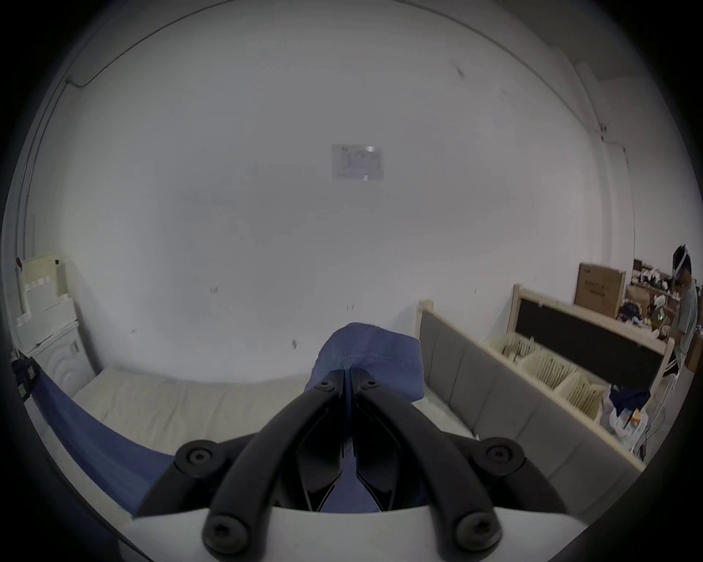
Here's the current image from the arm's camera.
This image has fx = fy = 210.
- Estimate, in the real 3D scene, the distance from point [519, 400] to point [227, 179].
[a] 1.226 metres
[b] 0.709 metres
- a
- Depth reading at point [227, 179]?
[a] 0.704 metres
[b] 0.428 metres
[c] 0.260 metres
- a
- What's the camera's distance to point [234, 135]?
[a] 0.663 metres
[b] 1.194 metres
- a
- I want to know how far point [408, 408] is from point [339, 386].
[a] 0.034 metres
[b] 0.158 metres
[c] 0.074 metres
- a
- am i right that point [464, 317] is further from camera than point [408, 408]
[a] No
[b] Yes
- b
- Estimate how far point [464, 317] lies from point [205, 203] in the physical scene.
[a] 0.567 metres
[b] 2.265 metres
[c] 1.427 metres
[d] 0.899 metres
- c
